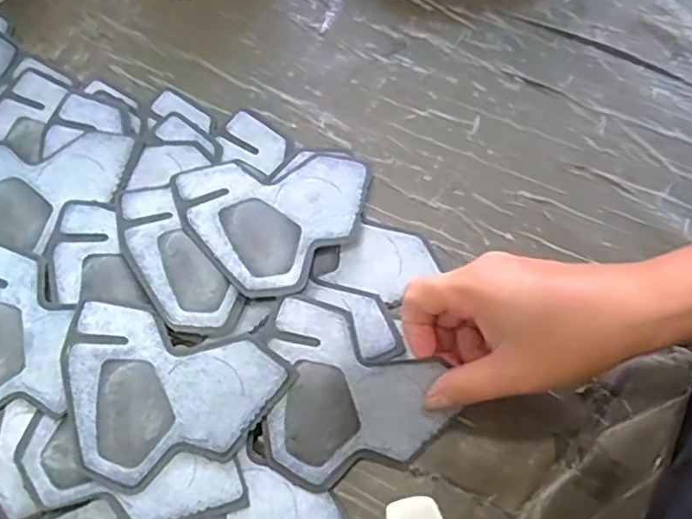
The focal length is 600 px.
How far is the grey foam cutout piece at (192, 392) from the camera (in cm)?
33.8
